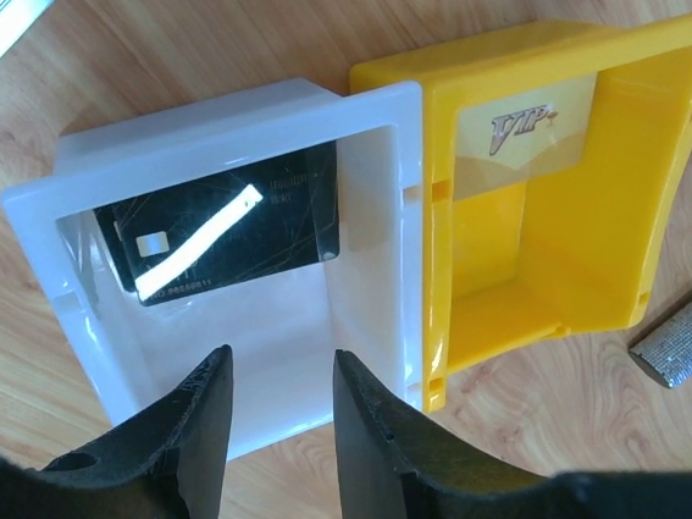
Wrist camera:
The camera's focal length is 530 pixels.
Suppose someone mistakenly exchanged the positions of the gold VIP card at column 519, row 131 and the black VIP card at column 236, row 226. Would the gold VIP card at column 519, row 131 end up on the left or right of the black VIP card at column 236, row 226 from this camera's view? Answer: left
To bring the gold VIP card at column 519, row 131 within the gripper's grasp, should the gripper travel toward the camera image's right side? Answer: yes
Suppose you tipped the photo onto its side so its top edge faced right. Which of the black VIP card at column 236, row 226 or the gold VIP card at column 519, row 131 would sit nearer the right edge? Answer: the gold VIP card
